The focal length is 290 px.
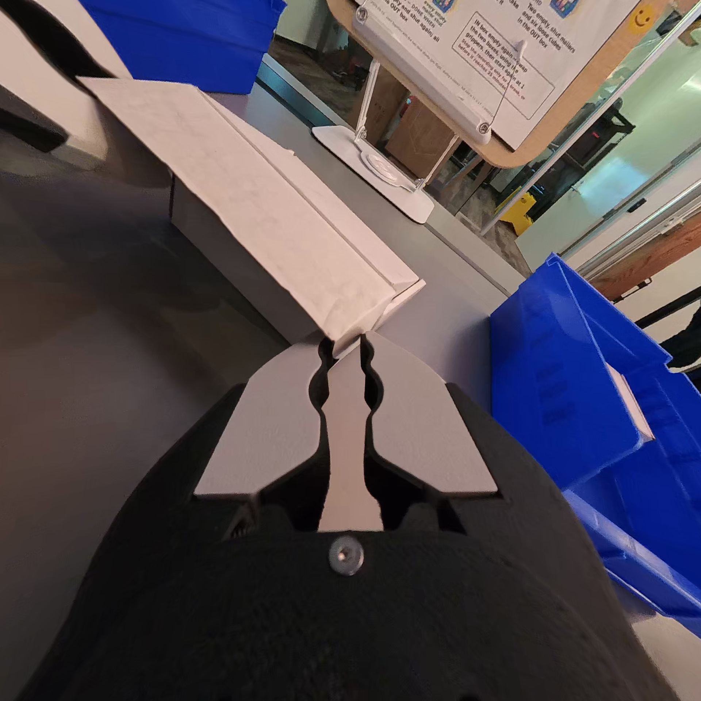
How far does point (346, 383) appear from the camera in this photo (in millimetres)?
207

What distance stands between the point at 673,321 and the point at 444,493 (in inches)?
231.91

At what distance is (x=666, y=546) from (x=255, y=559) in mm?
391

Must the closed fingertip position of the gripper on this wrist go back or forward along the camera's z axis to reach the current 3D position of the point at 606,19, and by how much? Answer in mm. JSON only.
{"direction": "forward", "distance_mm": 177}

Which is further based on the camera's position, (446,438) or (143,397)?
(143,397)

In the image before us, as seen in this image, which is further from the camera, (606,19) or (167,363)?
(606,19)

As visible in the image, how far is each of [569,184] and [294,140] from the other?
6.078m

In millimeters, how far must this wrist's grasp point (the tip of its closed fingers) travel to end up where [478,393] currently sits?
196

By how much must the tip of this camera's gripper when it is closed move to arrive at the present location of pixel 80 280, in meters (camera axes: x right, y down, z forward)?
(-0.139, -0.029, 0.007)

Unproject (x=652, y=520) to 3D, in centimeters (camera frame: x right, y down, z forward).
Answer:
(28.8, 16.2, 28.0)

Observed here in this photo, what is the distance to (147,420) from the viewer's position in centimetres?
13.3

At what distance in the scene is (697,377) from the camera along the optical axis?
2.088 metres

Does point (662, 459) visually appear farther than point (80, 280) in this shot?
Yes

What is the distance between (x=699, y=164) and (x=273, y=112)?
431.4 cm

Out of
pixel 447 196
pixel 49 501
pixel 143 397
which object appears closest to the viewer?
pixel 49 501

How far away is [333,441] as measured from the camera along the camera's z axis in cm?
17.6

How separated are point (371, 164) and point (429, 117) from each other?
106.81 inches

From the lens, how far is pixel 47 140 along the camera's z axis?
108mm

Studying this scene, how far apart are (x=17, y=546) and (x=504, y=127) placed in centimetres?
52.6

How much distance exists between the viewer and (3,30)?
95mm

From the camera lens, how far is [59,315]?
0.139 m

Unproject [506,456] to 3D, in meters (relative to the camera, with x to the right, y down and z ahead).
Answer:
(0.038, 0.026, 0.072)

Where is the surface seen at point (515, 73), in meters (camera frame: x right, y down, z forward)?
(0.195, -0.328, 0.348)

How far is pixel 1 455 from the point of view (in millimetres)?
105

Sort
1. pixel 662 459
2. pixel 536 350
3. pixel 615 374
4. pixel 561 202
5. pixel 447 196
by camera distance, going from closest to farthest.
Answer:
pixel 536 350
pixel 662 459
pixel 615 374
pixel 447 196
pixel 561 202

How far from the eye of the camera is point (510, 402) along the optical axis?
25.9cm

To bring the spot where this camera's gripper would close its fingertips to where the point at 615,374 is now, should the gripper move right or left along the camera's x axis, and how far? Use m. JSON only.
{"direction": "right", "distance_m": 0.334}
